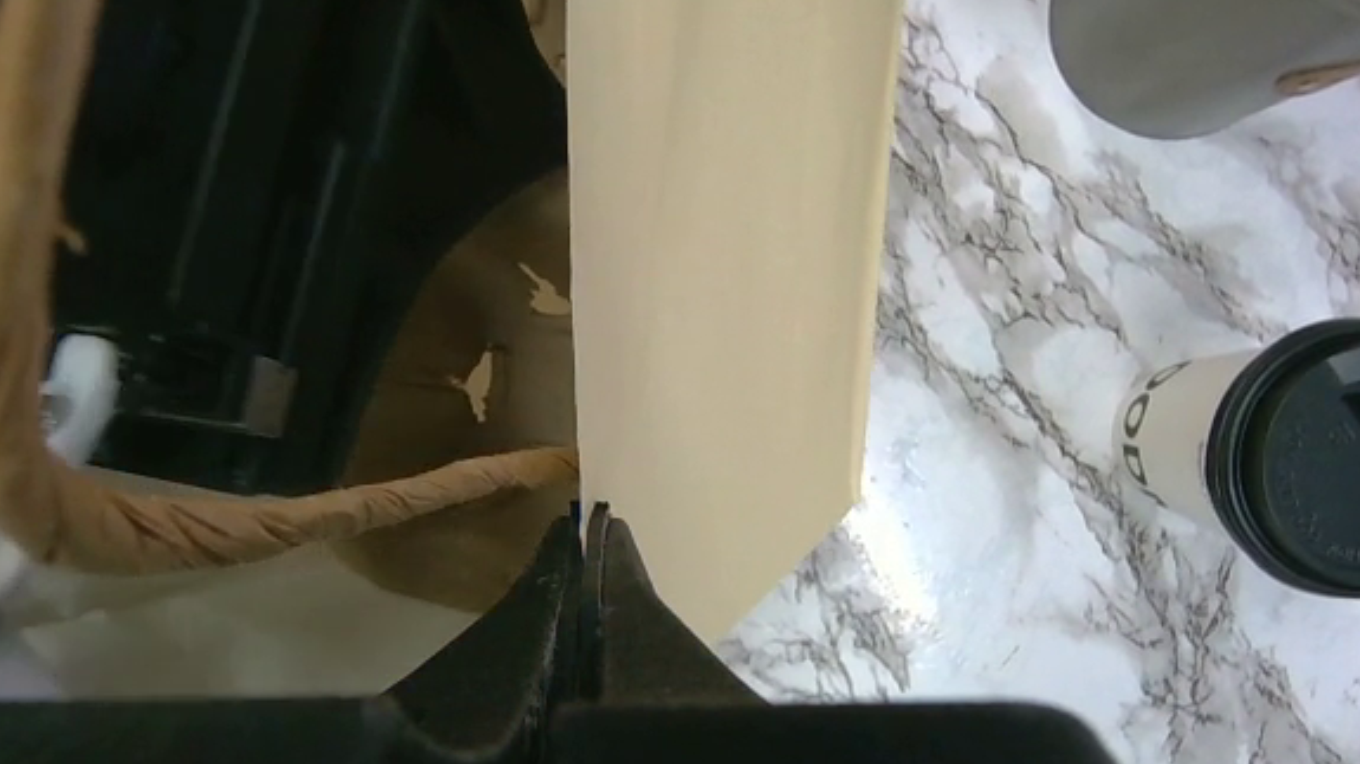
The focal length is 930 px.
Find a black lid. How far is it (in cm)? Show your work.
Position in the image: (1294, 455)
Endpoints: (1294, 332), (1294, 585)
Size in the image = 585 − 332 = 253 px
Physical size ≈ 8.2 cm
Distance = focal length × physical size / size in the image = 930 × 8.2 / 253 = 30.1 cm
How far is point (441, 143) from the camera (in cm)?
16.3
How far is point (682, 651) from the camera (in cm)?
8.9
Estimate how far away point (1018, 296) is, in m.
0.406
